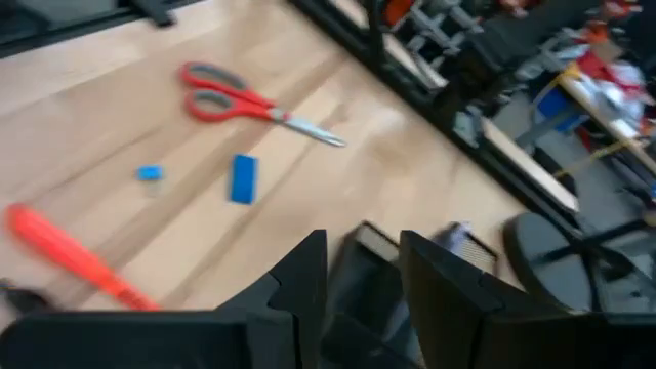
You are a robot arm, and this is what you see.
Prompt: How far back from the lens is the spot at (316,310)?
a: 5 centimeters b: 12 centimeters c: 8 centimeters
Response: c

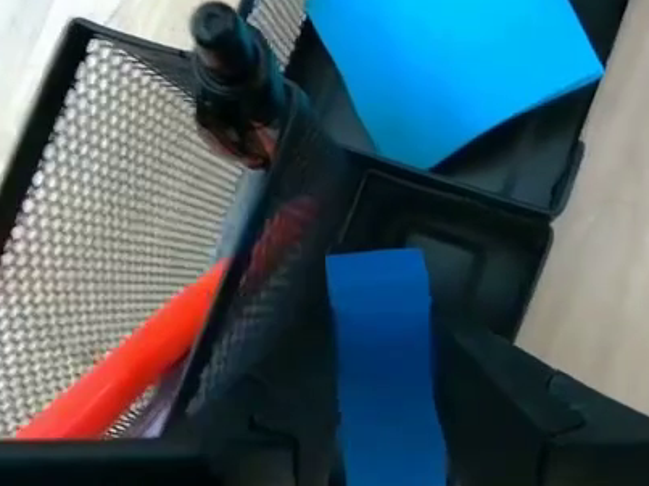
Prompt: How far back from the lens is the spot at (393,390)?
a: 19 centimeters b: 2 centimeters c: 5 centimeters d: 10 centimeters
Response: d

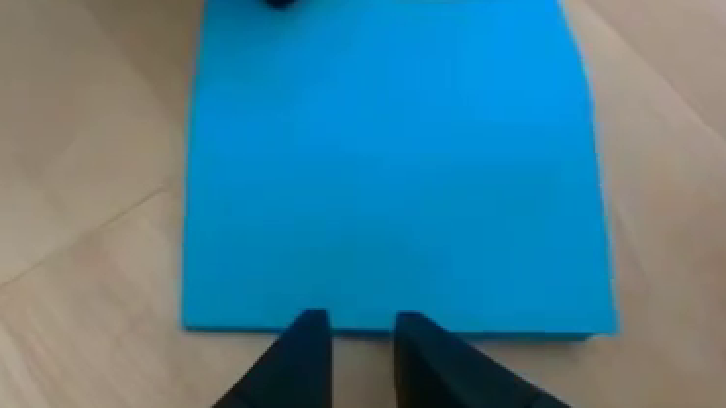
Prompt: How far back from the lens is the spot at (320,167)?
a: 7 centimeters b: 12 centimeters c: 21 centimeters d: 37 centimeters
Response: b

